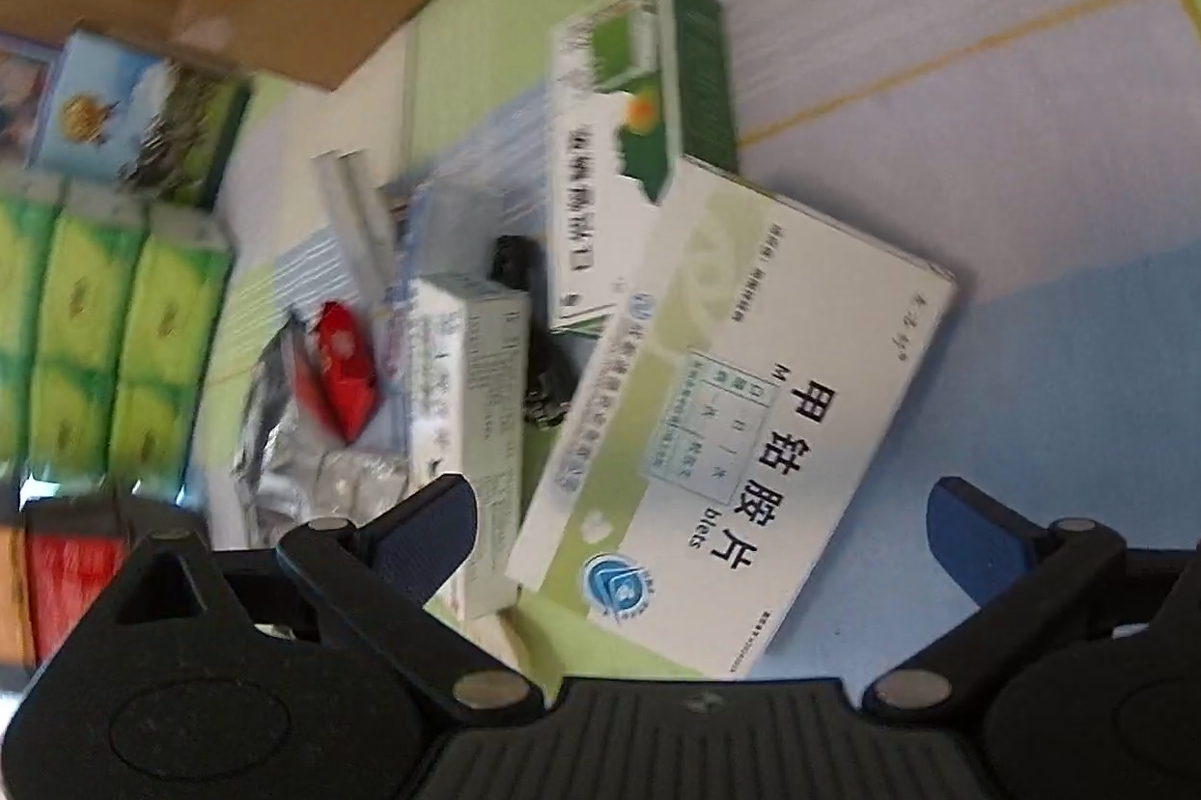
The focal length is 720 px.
With the gripper opened to 10 centimeters, will the cardboard box near (746, 380) fit between the fingers? Reply YES or NO. Answer: YES
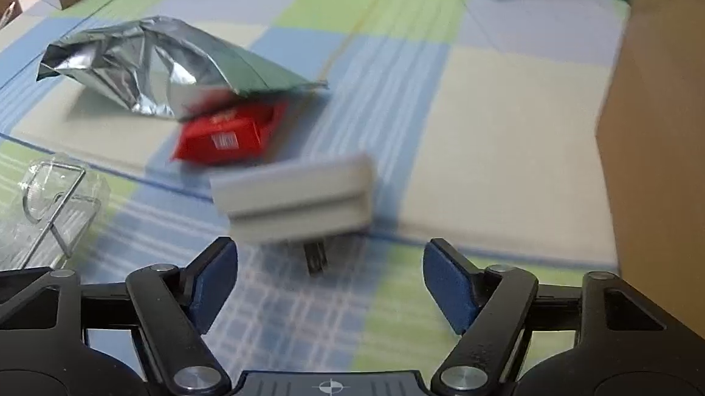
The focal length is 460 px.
With the gripper opened to 5.4 centimeters, will the small red snack packet near (238, 132) fit between the fingers? Reply YES or NO. Answer: YES
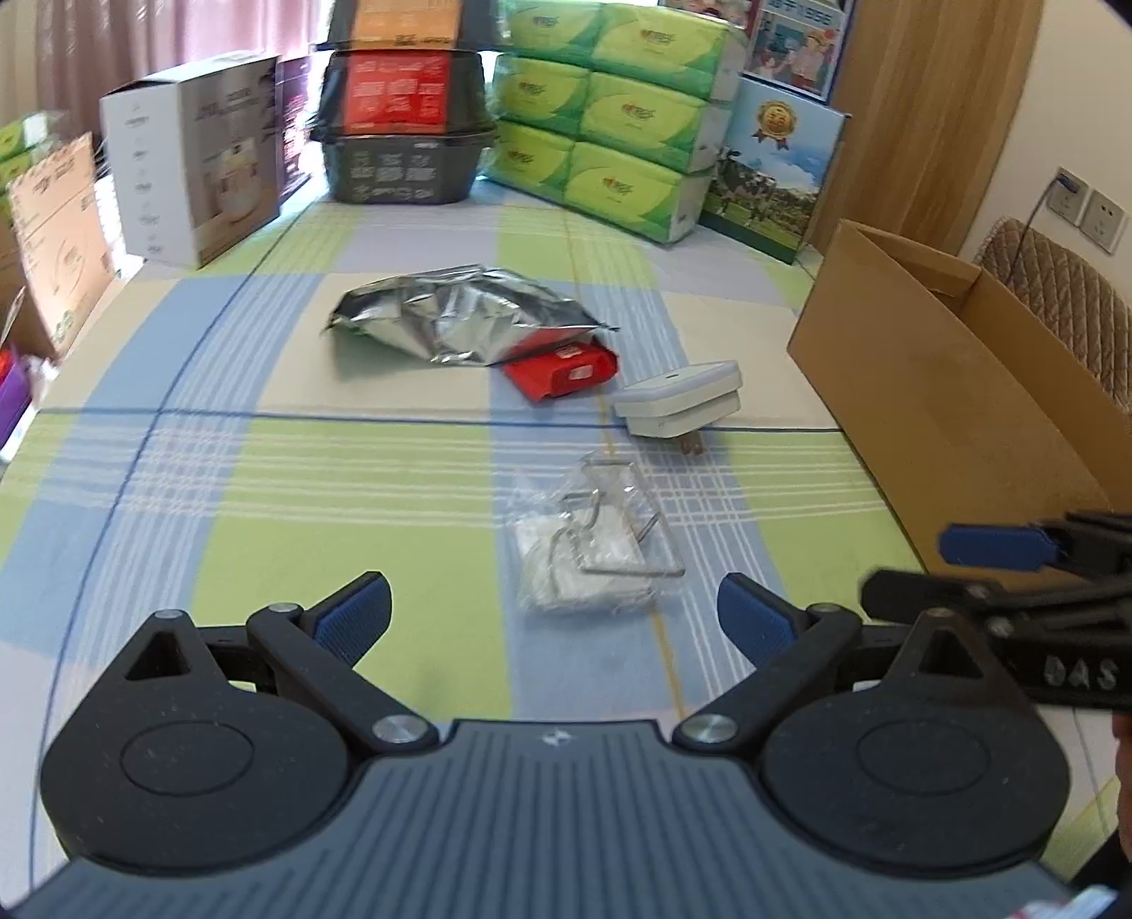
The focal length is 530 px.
With the gripper opened to 5.9 centimeters, will the red packet near (572, 368) fit between the fingers? Reply YES or NO. Answer: YES
